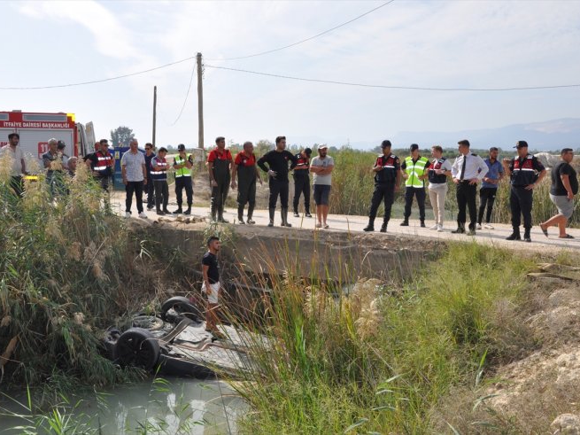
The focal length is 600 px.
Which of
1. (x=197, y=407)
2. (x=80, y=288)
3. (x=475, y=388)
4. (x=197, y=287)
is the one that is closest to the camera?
(x=475, y=388)

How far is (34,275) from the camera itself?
8149 mm

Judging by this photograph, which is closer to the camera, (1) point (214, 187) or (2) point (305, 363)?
(2) point (305, 363)

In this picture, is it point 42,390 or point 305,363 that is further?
point 42,390

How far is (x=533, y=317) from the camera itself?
22.1 ft

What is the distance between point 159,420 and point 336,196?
12.1 meters

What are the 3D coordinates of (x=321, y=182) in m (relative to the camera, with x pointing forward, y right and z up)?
(12.28, 0.65, 0.70)

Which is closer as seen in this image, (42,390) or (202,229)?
(42,390)

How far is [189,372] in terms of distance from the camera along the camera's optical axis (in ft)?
26.9

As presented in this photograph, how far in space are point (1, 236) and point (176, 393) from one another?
316cm

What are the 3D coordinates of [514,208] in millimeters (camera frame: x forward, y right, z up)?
(10939, 4029, 159)

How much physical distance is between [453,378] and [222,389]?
3.11 meters

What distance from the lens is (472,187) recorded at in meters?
11.5

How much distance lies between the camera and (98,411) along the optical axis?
291 inches

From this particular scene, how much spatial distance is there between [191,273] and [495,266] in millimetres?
5730

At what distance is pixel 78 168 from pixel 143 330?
325 cm

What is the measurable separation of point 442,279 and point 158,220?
671 centimetres

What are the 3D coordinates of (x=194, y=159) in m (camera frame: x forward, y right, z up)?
(25.09, -4.00, 2.44)

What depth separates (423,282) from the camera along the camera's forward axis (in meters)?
8.09

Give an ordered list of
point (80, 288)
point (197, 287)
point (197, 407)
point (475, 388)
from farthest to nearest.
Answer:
point (197, 287), point (80, 288), point (197, 407), point (475, 388)

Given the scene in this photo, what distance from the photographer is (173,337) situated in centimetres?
871

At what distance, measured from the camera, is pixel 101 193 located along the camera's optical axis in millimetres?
10187

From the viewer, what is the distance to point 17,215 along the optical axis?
28.1 feet
